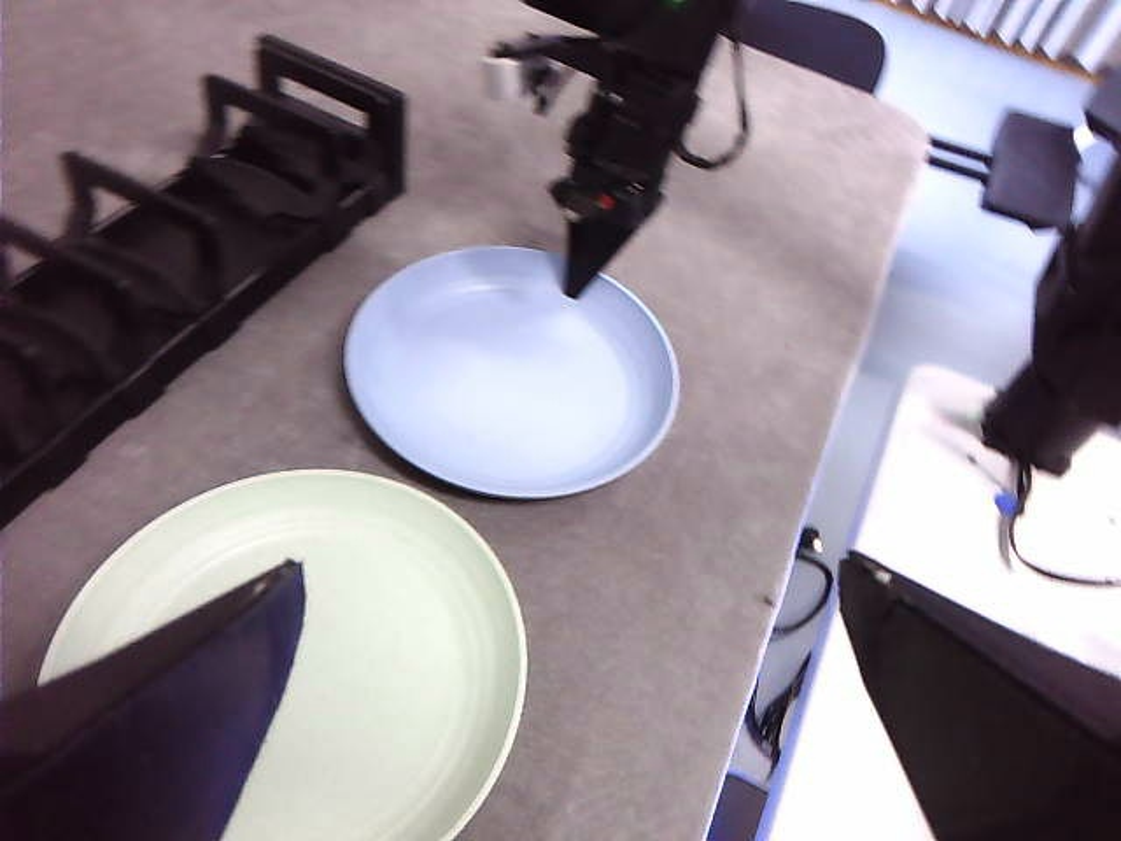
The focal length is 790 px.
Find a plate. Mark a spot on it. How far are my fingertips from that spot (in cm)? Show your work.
Where the fingertips would meet: pixel (573, 582), depth ≈ 13.3 cm
Plate: pixel (515, 389), depth ≈ 49.1 cm
Ahead = object depth − fingertip depth = 49.1 − 13.3 = 35.8 cm
Right of the fingertips ≈ -3.6 cm
Down from the fingertips ≈ -4.7 cm
Total distance = √(ahead² + right² + down²) = √(35.8² + (-3.6)² + (-4.7)²) = 36.3 cm
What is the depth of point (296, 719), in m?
0.101
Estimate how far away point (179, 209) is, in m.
0.437
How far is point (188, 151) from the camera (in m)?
0.584
